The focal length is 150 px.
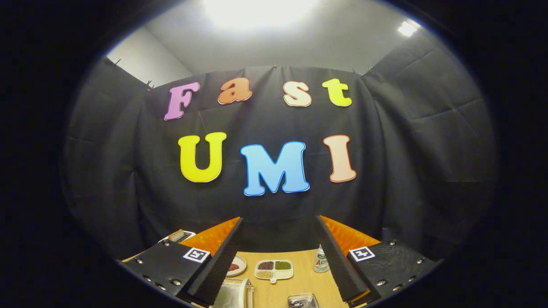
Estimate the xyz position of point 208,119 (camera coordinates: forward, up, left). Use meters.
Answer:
(0.760, 0.226, 0.370)

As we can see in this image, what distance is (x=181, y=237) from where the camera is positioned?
452mm

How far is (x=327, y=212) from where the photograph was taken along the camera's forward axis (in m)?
0.697

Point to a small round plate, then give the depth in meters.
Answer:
(236, 265), 0.450 meters

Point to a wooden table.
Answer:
(305, 280)

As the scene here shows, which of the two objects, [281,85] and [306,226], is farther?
[281,85]

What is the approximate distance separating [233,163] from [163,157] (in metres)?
0.459

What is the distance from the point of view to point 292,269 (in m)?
0.408

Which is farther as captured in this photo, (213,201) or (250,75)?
(250,75)

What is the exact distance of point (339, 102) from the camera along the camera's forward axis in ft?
2.653

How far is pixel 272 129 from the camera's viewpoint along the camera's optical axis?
0.763m

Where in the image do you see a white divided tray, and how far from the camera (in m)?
(273, 269), 0.418 m

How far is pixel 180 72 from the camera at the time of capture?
4.183 feet

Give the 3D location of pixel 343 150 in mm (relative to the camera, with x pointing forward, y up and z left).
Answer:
(754, 25, -385)

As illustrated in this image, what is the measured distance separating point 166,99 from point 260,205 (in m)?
1.018

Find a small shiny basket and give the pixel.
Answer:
(303, 302)

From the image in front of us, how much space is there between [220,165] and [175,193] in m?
0.348

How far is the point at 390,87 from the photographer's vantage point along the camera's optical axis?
636 millimetres

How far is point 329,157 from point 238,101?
2.037ft

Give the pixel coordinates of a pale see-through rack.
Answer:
(234, 299)

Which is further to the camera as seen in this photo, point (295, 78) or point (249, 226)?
point (295, 78)

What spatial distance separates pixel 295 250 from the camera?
656 mm

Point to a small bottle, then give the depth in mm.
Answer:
(322, 261), 346 mm
